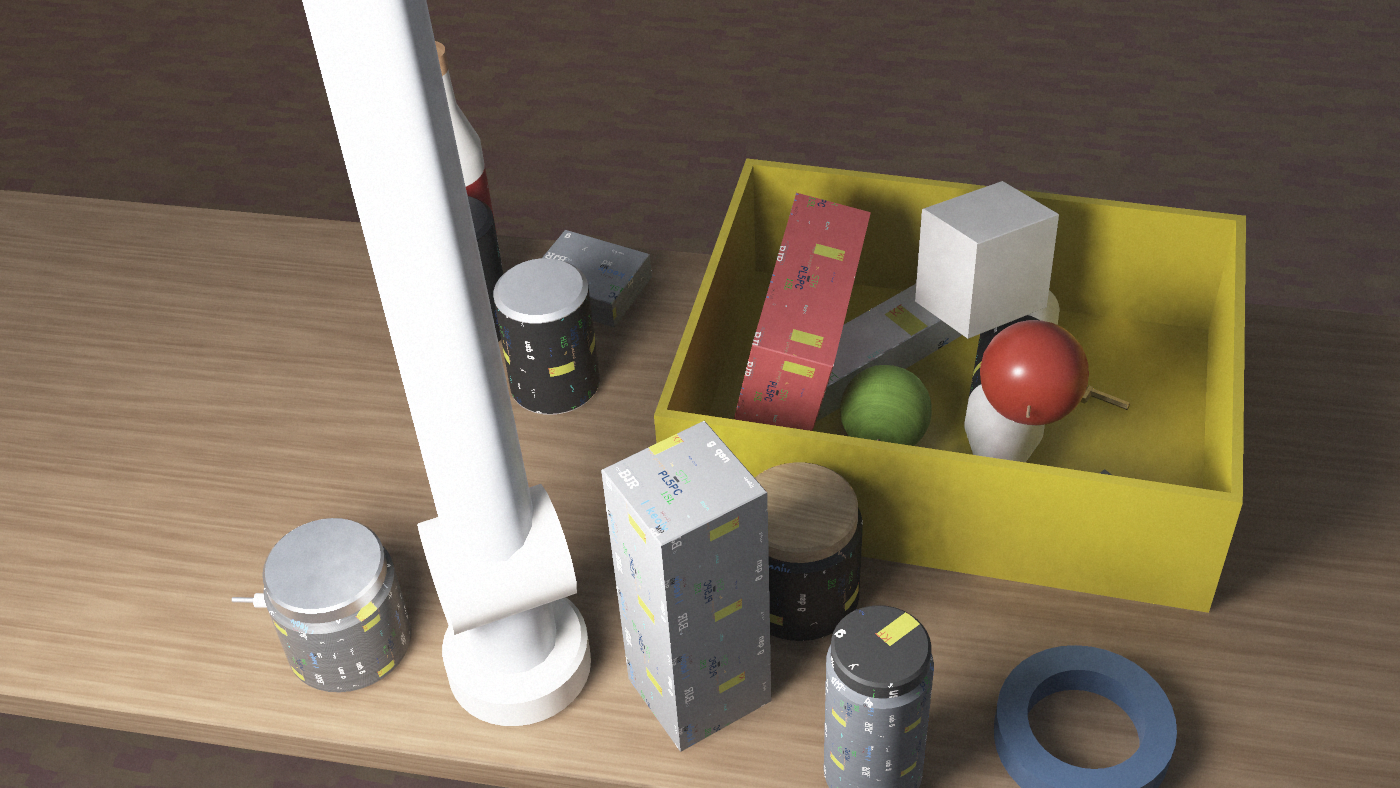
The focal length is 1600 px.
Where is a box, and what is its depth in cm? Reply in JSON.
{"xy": [803, 314], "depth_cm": 117.1}
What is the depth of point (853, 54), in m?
3.098
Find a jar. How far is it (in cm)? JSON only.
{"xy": [336, 604], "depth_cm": 105.3}
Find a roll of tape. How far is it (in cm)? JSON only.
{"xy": [1092, 678], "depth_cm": 108.0}
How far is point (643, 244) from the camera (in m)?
2.729
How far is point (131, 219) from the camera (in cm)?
149.7
